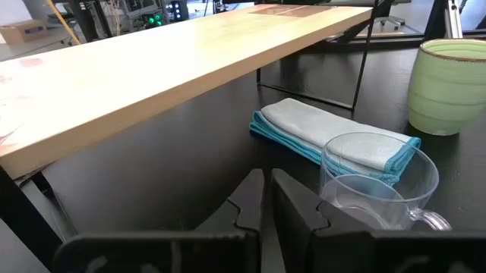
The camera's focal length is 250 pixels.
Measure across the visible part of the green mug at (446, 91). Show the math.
Real span ≈ 12.4 cm
Edges: (446, 39), (446, 135)
Apparent span = 135 - 39 = 96 px
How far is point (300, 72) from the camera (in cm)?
55.2
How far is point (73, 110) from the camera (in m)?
0.13
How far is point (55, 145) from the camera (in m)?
0.11
